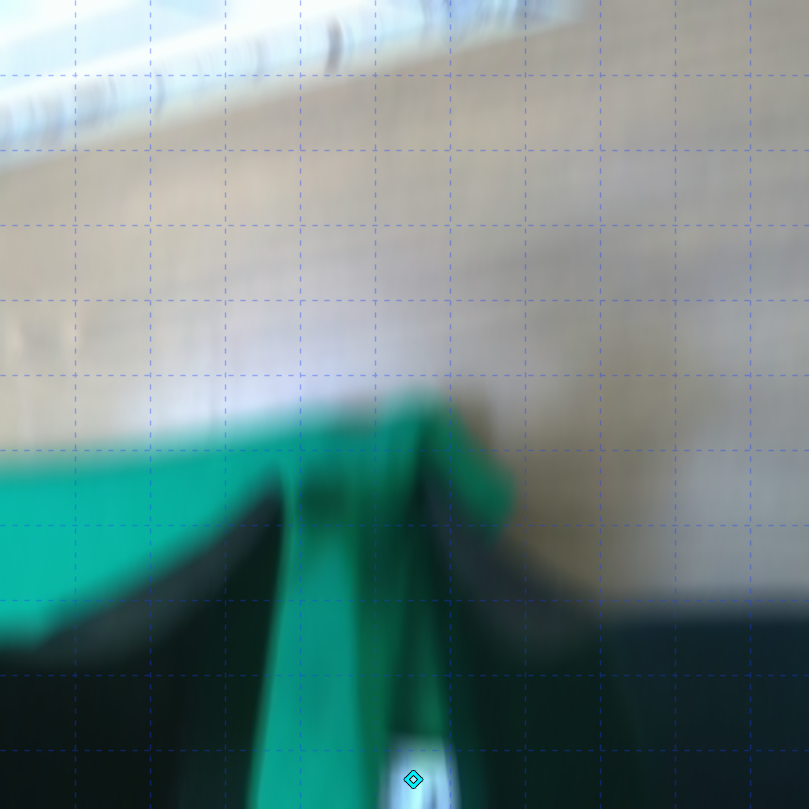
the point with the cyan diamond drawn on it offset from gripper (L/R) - right by 1.4 cm
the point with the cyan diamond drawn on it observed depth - 16.1 cm
